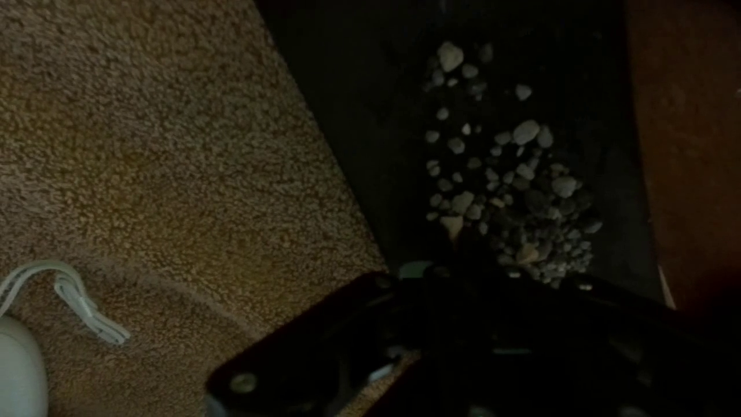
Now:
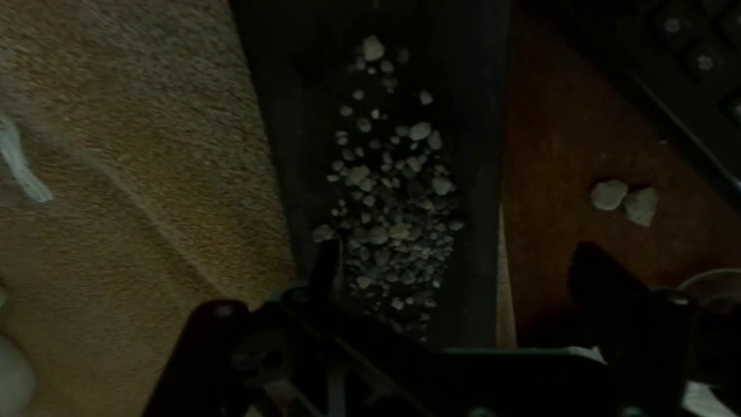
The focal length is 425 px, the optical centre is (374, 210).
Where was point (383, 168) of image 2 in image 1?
[489, 187]
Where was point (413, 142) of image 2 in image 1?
[519, 147]
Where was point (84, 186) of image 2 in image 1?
[160, 312]
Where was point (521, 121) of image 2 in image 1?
[629, 85]
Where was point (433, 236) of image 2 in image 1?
[566, 248]
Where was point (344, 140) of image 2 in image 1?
[436, 170]
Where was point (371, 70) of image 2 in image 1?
[452, 82]
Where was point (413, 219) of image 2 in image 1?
[540, 234]
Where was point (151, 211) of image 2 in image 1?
[238, 317]
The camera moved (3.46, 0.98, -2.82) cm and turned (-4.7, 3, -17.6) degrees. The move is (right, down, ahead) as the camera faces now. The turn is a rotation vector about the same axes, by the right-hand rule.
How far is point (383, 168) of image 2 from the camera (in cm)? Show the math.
Match in image 1: (489, 187)
Lens distortion: small
With the camera's turn undone = (489, 187) rotated by (4.7, -3, 17.6) degrees = (473, 185)
Disparity in x = 473 - 383 = 90 px
Pixels from centre = 473 - 374 = 99 px
Depth = (focal length * move right - pixels from centre * move ahead) / disparity = (425 * 3.46 - 99 * (-2.82)) / 90 = (1470.5 - (-279.18)) / 90 = 1749.68 / 90 = 19.4 cm
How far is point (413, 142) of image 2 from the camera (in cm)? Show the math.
Match in image 1: (519, 147)
Lens distortion: small
With the camera's turn undone = (519, 147) rotated by (4.7, -3, 17.6) degrees = (514, 156)
Disparity in x = 514 - 413 = 101 px
Pixels from centre = 514 - 374 = 140 px
Depth = (focal length * move right - pixels from centre * move ahead) / disparity = (425 * 3.46 - 140 * (-2.82)) / 101 = (1470.5 - (-394.8)) / 101 = 1865.3 / 101 = 18.5 cm
